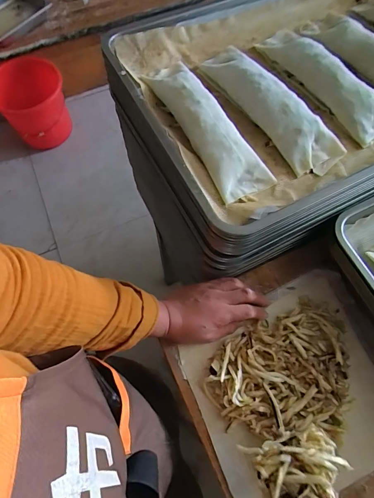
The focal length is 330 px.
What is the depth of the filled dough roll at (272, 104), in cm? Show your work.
Edges: (222, 52), (328, 168)
True span ≈ 23.6 cm
Span in the image = √((328 - 222)² + (168 - 52)²) = 157 px
Distance from the camera = focal length × true span / span in the image = 330 × 23.6 / 157 = 49.6 cm
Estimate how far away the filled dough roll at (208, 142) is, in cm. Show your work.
Edges: (168, 68), (252, 193)
True span ≈ 21.6 cm
Span in the image = √((252 - 168)² + (193 - 68)²) = 151 px
Distance from the camera = focal length × true span / span in the image = 330 × 21.6 / 151 = 47.2 cm
